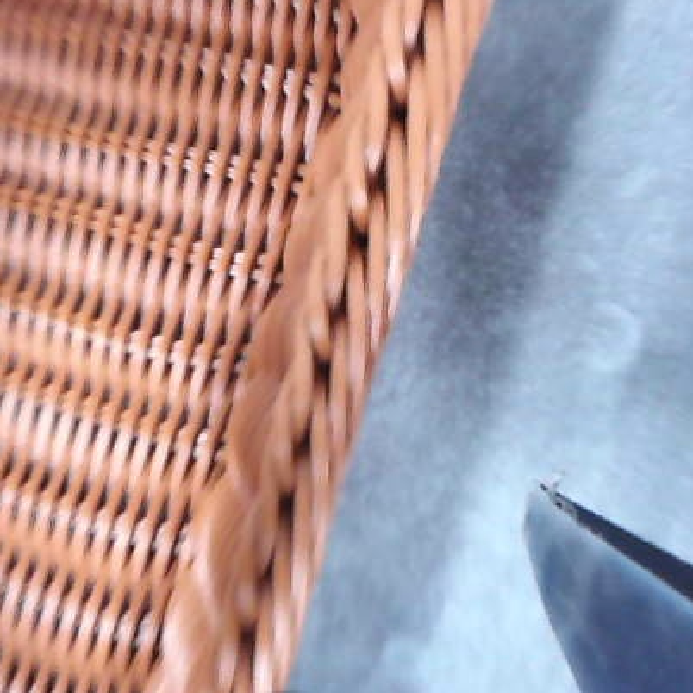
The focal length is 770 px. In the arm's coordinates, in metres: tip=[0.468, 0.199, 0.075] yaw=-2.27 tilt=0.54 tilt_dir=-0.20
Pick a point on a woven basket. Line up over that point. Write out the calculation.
Woven basket: pixel (68, 204)
Spot straight below the gripper: (275, 499)
Error right in the image: about -0.067 m
Error up in the image: about 0.068 m
Image right, in the arm's axes = (cos(yaw), sin(yaw)) = (cos(-2.27), sin(-2.27)) = (-0.644, -0.765)
Image up, in the arm's axes = (-sin(yaw), cos(yaw)) = (0.765, -0.644)
Move = error right * image right + error up * image up = -0.067 * (-0.644, -0.765) + 0.068 * (0.765, -0.644) = (0.095, 0.007) m
New position = tip + move = (0.468, 0.199) + (0.095, 0.007) = (0.563, 0.206) m
Length of the move = sqrt(0.095^2 + 0.007^2) = 0.095 m
Already lined up (within 0.02 m)? 0.095 >= 0.02, so no
